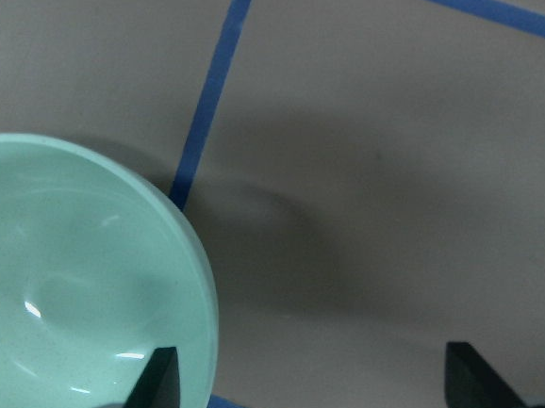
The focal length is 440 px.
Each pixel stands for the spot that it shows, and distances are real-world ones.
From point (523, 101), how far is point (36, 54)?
0.793 ft

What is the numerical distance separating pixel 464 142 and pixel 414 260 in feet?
0.20

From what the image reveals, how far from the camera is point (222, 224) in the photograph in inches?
8.77

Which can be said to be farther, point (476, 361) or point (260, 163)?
point (260, 163)

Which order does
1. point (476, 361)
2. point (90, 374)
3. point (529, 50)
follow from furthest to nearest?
point (90, 374) → point (529, 50) → point (476, 361)

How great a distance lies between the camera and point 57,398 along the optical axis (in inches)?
8.66

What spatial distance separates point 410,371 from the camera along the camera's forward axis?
22.2cm

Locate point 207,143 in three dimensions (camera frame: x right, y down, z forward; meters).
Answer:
(-0.032, -0.030, 0.219)

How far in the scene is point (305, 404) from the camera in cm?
22.9

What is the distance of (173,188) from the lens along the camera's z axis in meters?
0.22

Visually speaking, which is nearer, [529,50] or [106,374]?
[529,50]

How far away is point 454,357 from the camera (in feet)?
0.46

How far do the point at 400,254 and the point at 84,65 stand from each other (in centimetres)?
18.5

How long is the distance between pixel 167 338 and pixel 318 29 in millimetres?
170

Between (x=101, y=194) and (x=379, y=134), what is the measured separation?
139mm

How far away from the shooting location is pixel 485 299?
8.50 inches

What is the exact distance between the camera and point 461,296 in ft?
0.71

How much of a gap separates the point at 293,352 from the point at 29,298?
0.14 metres

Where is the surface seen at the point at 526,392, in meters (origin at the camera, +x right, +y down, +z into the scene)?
(0.127, 0.094, 0.218)

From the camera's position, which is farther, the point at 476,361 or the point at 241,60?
the point at 241,60

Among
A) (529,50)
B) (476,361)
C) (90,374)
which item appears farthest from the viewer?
(90,374)

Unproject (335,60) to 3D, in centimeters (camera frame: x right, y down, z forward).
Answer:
(3.0, -6.9, 21.0)

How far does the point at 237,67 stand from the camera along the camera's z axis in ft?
0.70
